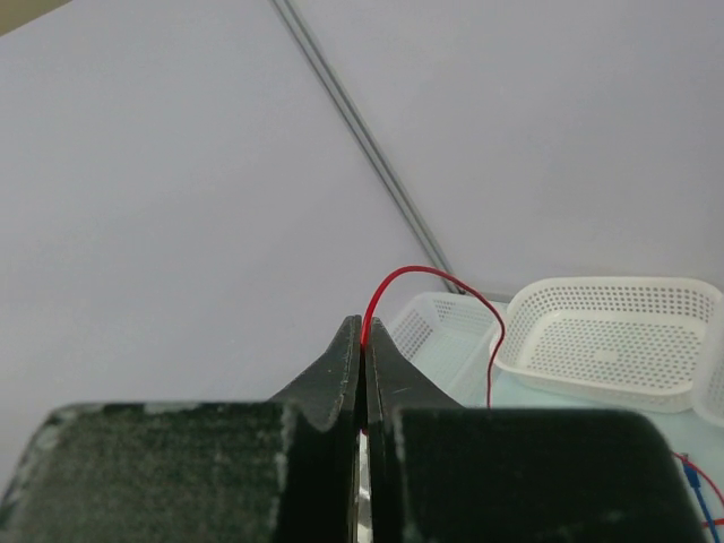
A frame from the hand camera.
closer one (the point at 83,391, the point at 453,311): The point at 83,391.
less depth (the point at 296,137 vs the point at 544,101): The point at 544,101.
distance from camera to the point at 299,111: 903 mm.
farther from lens, the point at 62,89 or the point at 484,318: The point at 484,318.
the point at 299,111–the point at 484,318 distance: 586 mm.
